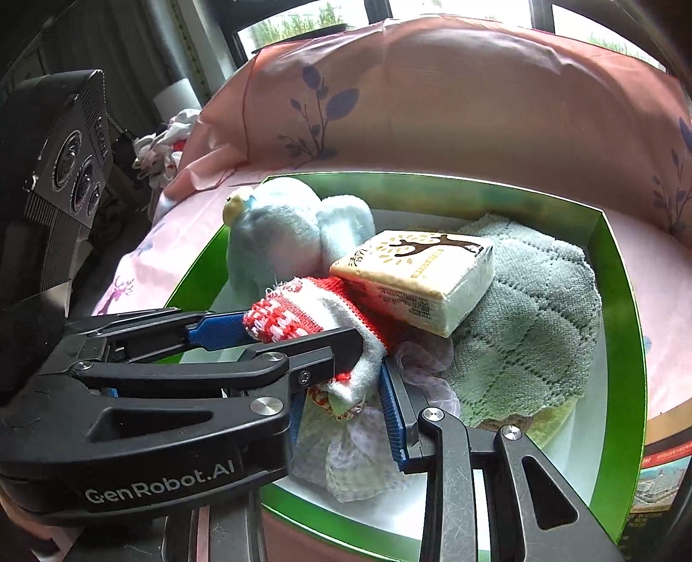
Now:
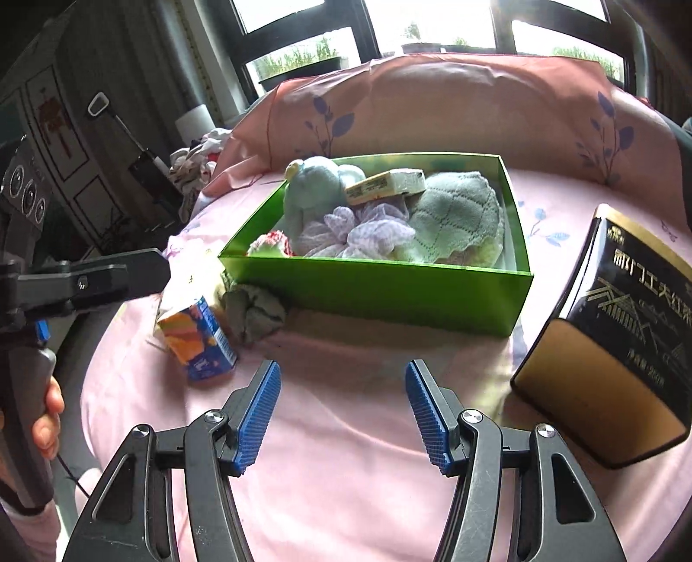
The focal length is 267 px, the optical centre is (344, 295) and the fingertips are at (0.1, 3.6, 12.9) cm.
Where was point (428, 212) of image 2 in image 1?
[489, 340]
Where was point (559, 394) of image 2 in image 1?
out of view
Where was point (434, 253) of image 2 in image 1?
[480, 413]
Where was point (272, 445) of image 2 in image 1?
out of view
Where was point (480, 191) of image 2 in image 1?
[582, 298]
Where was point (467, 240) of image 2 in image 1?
[541, 399]
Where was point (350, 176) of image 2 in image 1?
[344, 221]
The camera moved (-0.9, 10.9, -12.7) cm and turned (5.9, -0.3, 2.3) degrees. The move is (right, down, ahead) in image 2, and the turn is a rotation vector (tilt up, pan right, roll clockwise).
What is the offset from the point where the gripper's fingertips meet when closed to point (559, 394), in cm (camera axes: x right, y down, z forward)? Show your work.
Match in image 1: out of view, so can't triangulate
Estimated depth ~ 11.4 cm
Right of the camera ~ 13.0 cm
Down from the camera ~ 6.0 cm
Offset = (right, down, depth) - fingertips = (13.0, 6.0, 11.4) - (0.1, 3.6, 12.9) = (12.9, 2.4, -1.5) cm
Between the fingers? no
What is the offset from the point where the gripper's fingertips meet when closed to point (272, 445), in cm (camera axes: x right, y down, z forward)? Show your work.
Match in image 1: out of view, so can't triangulate
Estimated depth ~ 17.5 cm
Right of the camera ~ -5.4 cm
Down from the camera ~ 11.3 cm
Offset = (right, down, depth) - fingertips = (-5.4, 11.3, 17.5) - (0.1, 3.6, 12.9) = (-5.5, 7.7, 4.6) cm
Between the fingers? no
